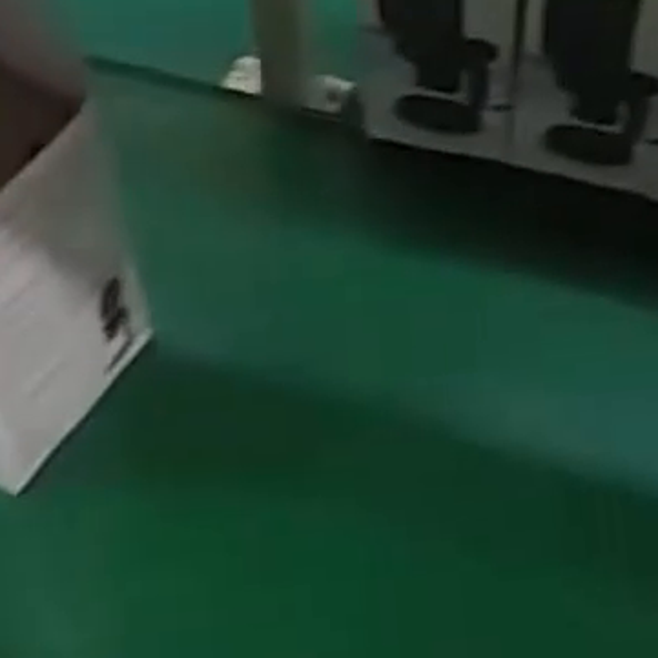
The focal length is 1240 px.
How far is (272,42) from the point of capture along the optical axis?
96.7 cm

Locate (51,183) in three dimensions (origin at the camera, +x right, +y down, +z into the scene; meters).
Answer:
(-0.155, -0.082, 0.706)

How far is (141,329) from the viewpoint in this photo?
864 millimetres

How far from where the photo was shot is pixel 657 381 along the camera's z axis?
1.160 metres

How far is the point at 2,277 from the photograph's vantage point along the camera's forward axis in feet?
2.282

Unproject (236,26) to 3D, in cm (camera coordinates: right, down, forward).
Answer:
(-7.4, -24.4, 99.9)

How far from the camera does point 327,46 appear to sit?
0.994m

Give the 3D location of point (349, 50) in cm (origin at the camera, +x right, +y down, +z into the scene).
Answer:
(1.6, -22.4, 98.9)

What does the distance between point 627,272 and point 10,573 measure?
600mm

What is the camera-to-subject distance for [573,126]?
0.909 m

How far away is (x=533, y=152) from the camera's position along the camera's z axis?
940 millimetres

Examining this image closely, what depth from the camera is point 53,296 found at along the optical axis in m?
0.750

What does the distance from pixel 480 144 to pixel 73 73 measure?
1.170 feet

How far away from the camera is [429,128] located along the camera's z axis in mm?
952

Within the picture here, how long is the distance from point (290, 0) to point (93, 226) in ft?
0.925
